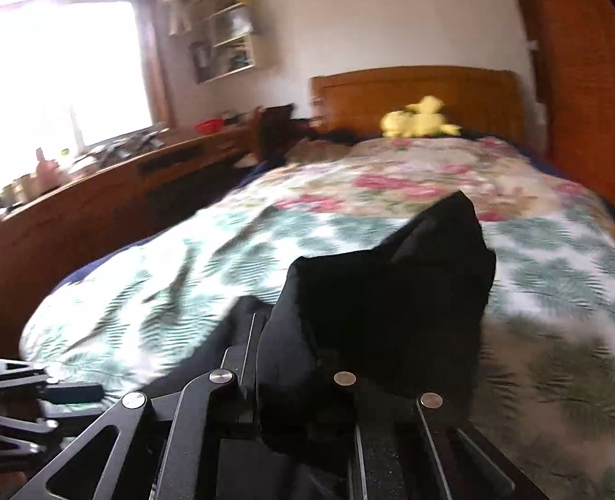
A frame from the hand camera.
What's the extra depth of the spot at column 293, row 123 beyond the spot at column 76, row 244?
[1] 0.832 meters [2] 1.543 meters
1
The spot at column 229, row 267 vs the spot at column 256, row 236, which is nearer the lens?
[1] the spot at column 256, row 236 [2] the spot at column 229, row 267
2
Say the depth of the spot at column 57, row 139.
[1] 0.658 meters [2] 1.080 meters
2
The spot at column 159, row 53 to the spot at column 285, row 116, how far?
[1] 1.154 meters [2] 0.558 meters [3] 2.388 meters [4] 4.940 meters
1
